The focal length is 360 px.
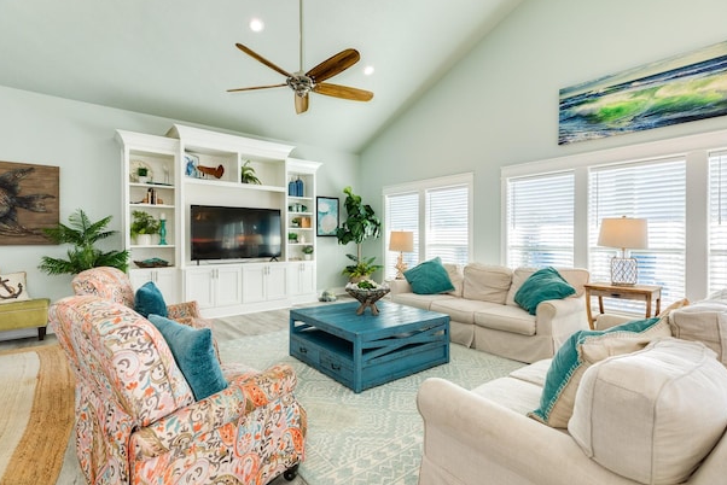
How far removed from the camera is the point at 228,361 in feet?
11.2

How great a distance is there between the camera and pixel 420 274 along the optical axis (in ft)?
15.4

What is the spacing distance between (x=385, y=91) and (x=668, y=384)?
5561 mm

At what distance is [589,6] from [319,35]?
10.3ft

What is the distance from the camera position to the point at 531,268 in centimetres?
408

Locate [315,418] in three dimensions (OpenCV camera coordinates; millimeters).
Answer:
(-317, 1162, 2382)

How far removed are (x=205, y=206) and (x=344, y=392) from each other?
11.9 ft

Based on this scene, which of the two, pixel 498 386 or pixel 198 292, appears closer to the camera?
pixel 498 386

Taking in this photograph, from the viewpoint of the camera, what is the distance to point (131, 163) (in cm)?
491

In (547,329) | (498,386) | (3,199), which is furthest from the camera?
(3,199)

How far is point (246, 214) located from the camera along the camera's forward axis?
559 centimetres

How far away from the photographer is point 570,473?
98 centimetres

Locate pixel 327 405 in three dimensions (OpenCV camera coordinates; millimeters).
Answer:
(-254, 1159, 2552)

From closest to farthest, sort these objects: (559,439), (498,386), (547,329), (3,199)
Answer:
1. (559,439)
2. (498,386)
3. (547,329)
4. (3,199)

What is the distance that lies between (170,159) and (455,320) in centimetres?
448

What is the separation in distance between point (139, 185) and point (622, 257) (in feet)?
18.9

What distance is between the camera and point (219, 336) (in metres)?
4.27

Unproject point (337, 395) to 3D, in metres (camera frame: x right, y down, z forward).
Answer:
(-0.20, 1.15, 2.72)

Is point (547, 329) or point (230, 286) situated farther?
point (230, 286)

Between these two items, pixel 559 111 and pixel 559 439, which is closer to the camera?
pixel 559 439

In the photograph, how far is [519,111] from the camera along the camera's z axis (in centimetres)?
478

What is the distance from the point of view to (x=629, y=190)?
3972 millimetres

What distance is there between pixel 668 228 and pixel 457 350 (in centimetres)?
247
